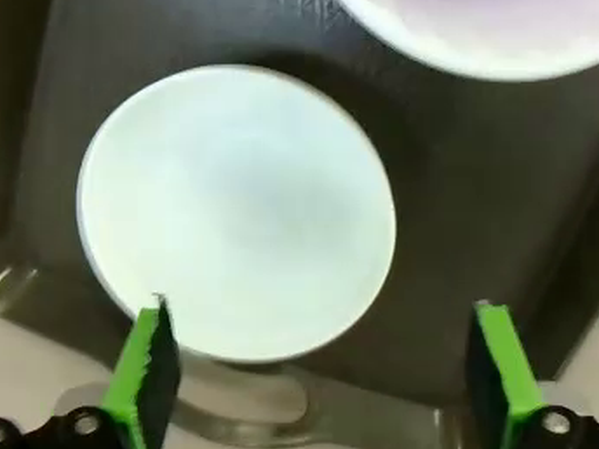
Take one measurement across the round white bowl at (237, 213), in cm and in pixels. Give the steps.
True span ≈ 11.5 cm
Opposite edges: (102, 126), (374, 299)
Span in the image = √((374 − 102)² + (299 − 126)²) = 322 px
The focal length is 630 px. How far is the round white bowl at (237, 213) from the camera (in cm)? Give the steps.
Distance from the camera = focal length × true span ÷ span in the image = 630 × 11.5 ÷ 322 = 22.5 cm
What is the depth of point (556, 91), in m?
0.249
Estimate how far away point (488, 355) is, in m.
0.122
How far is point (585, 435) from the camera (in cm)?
9.7
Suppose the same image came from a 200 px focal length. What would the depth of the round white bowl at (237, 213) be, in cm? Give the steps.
Distance from the camera = focal length × true span ÷ span in the image = 200 × 11.5 ÷ 322 = 7.1 cm
